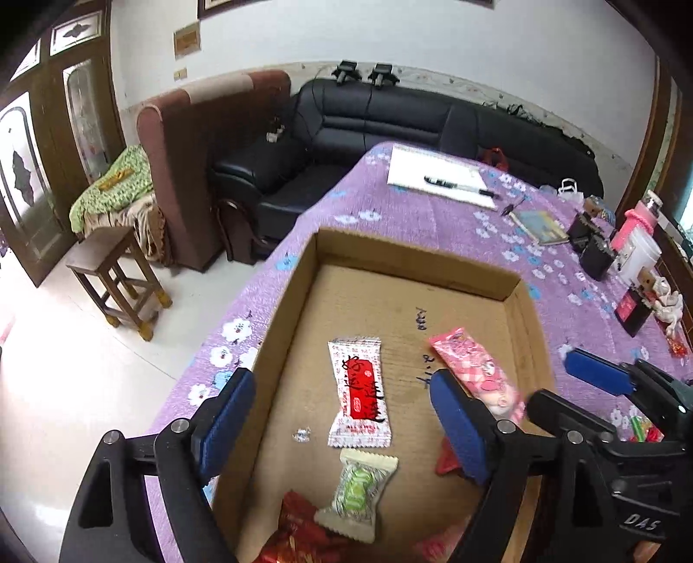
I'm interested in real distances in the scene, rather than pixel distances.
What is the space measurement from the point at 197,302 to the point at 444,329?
1.253 metres

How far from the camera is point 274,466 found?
0.138 metres

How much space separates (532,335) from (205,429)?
0.772 ft

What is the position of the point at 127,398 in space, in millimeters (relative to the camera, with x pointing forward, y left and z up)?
(827, 948, -441)

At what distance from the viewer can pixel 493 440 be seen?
0.064 metres

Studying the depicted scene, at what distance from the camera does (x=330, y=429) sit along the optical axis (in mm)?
157

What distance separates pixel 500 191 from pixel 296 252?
0.419m

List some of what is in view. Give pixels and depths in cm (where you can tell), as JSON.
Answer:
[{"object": "wooden stool", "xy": [117, 277]}, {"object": "black sofa", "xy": [390, 126], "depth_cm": 110.8}, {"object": "white-and-red snack packet", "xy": [360, 392], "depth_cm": 15.8}, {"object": "pink snack packet", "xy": [477, 377], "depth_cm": 16.5}, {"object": "pink bottle", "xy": [633, 221]}, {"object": "booklet", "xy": [542, 225], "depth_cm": 34.9}]

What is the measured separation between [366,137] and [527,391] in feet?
4.358

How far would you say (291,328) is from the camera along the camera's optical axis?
0.641 feet

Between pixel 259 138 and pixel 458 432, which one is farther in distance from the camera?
pixel 259 138

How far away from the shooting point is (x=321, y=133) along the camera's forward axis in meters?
1.201

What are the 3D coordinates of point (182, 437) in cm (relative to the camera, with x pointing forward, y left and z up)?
(6.4, 5.0, -4.3)

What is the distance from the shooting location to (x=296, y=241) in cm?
27.5

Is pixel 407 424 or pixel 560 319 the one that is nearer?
pixel 407 424

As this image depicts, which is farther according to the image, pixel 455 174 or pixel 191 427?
pixel 455 174

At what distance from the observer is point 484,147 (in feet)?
3.343

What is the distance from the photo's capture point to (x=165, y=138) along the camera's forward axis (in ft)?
2.305
